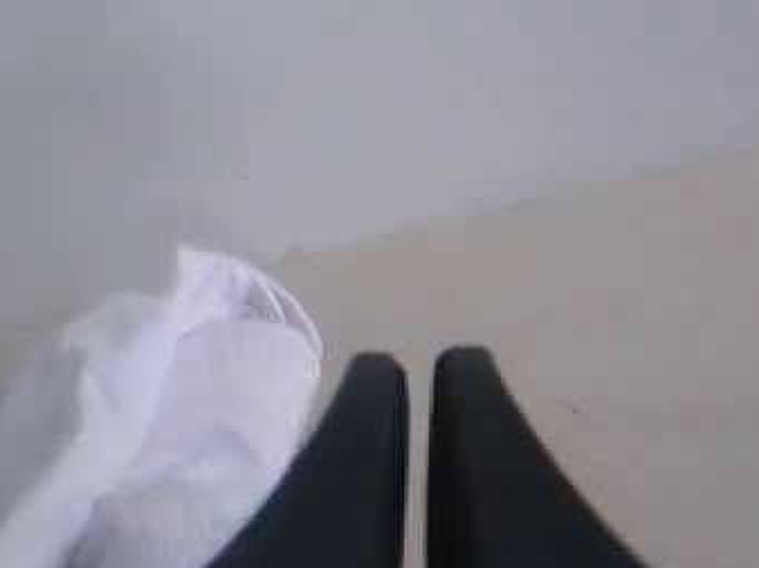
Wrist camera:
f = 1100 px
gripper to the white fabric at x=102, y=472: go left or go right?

left

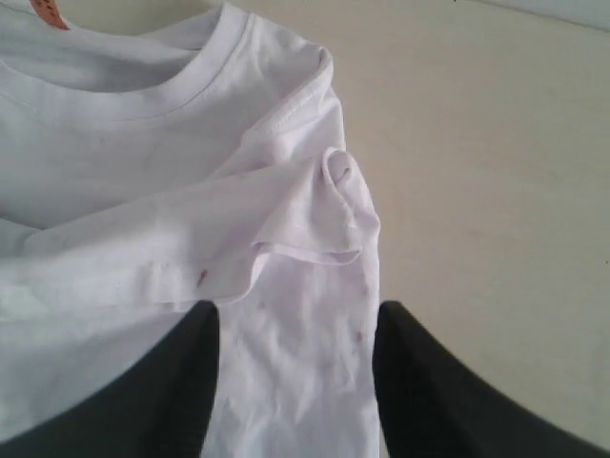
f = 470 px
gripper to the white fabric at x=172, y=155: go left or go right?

left

